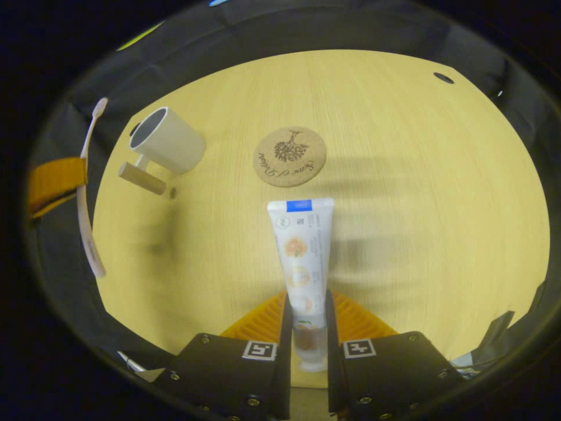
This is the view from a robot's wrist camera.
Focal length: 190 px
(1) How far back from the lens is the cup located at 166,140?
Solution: Around 19.4 centimeters.
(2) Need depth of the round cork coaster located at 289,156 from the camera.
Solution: Estimated at 21.7 centimeters.
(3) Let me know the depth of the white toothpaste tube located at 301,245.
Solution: I'd say 10.6 centimeters.
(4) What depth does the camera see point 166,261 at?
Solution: It's about 23.8 centimeters away.
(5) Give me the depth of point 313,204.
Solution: Depth: 10.3 centimeters.
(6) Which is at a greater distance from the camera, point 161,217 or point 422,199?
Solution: My answer is point 161,217.
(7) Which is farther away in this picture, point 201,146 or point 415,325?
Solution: The more distant is point 201,146.
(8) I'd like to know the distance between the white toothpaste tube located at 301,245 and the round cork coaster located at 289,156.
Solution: approx 14.7 centimeters
